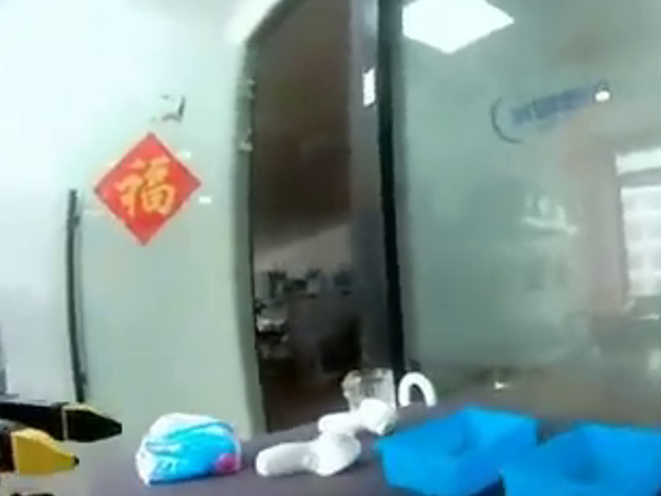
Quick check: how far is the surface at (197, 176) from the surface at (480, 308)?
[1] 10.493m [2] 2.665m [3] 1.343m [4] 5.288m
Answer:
3
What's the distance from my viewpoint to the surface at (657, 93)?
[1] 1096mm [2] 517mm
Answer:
2
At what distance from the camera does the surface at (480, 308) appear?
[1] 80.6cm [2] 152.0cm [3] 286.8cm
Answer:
1
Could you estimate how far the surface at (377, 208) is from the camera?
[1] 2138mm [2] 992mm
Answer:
2
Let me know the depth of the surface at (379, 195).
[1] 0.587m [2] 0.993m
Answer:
2
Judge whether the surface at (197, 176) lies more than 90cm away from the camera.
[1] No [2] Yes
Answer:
2
